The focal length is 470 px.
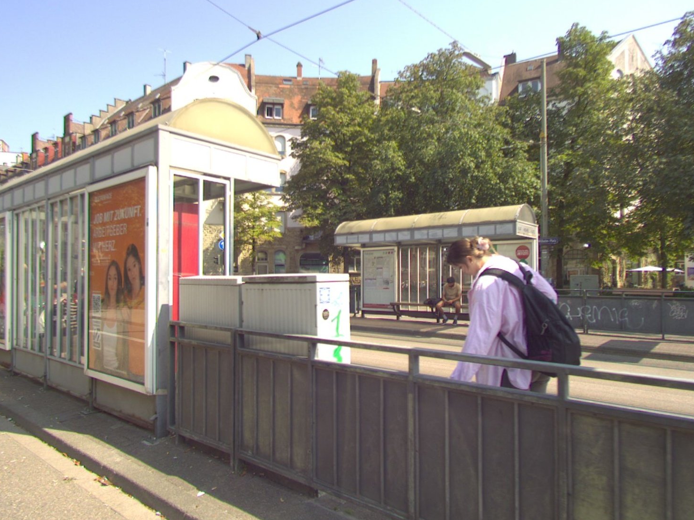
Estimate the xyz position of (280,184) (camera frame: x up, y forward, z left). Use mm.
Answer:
(777, 5003, 712)

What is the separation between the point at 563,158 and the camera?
22.3 m

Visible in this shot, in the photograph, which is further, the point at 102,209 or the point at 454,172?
the point at 454,172

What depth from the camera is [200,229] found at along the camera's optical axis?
13.8 ft

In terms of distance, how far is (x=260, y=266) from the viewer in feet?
10.4

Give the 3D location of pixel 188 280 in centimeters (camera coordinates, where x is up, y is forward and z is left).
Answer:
(-16, 370, 126)

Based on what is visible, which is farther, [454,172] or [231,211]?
[454,172]

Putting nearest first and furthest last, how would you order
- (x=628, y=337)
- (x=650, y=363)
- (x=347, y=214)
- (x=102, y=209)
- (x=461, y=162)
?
(x=102, y=209), (x=650, y=363), (x=628, y=337), (x=461, y=162), (x=347, y=214)

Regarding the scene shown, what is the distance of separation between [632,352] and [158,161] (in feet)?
27.5

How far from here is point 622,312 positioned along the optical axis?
10.3 metres

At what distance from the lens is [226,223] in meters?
4.46

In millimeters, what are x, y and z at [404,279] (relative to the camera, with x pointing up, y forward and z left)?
(-554, 13711, -1645)

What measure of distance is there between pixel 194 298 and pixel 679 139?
19367mm

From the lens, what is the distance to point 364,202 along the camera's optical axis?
2865 centimetres

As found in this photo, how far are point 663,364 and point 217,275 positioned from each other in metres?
7.61

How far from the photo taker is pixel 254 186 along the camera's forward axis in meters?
5.21

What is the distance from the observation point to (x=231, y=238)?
445 cm

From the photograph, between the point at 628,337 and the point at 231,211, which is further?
the point at 628,337

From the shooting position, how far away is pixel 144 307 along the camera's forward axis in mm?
3796

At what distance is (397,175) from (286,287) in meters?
21.7

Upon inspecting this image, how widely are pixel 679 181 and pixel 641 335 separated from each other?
7.77 metres

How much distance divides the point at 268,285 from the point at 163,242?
4.23 ft

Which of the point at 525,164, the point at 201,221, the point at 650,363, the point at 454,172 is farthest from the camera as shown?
the point at 525,164
